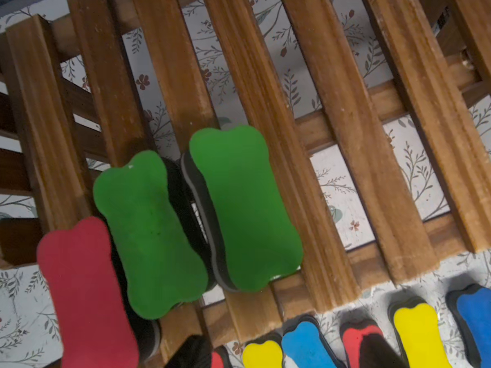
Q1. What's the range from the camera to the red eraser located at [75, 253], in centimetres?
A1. 13 cm.

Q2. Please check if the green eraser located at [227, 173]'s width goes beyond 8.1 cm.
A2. no

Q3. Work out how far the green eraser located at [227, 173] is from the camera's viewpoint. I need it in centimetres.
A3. Looks like 13 cm.

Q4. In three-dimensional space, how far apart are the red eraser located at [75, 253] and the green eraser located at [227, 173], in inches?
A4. About 3 in, straight-line.

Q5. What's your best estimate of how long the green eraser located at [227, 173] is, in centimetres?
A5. I'd put the green eraser located at [227, 173] at 7 cm.

